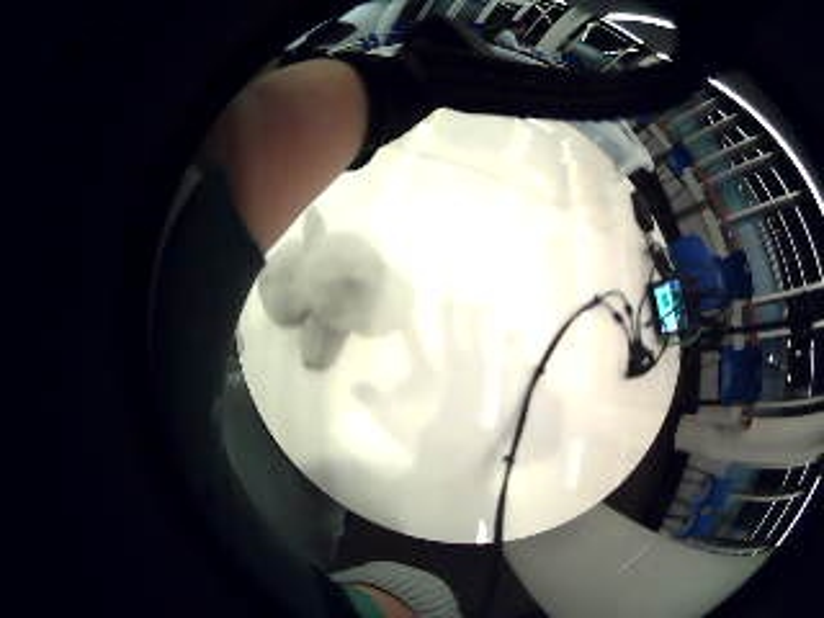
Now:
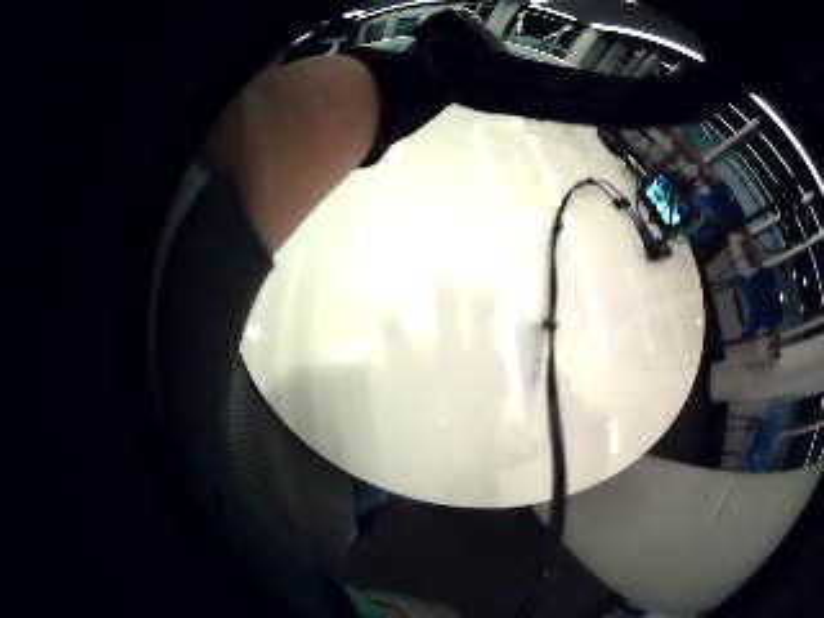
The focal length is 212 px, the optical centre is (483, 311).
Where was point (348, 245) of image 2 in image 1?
[357, 377]
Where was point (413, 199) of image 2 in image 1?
[417, 336]
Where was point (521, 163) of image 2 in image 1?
[539, 279]
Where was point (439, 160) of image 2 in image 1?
[450, 276]
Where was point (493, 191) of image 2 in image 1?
[497, 330]
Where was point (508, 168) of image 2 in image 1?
[523, 290]
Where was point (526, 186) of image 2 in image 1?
[534, 318]
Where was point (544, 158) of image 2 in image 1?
[567, 265]
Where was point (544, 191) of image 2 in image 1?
[551, 323]
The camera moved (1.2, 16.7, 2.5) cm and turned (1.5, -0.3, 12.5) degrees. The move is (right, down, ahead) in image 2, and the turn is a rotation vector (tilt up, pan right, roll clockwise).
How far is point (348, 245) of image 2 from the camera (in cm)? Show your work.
In image 1: (357, 377)
Lens distortion: too large to triangulate
Estimated depth ≈ 16.9 cm
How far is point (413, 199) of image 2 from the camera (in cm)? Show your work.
In image 1: (417, 336)
Lens distortion: too large to triangulate
Estimated depth ≈ 19.7 cm
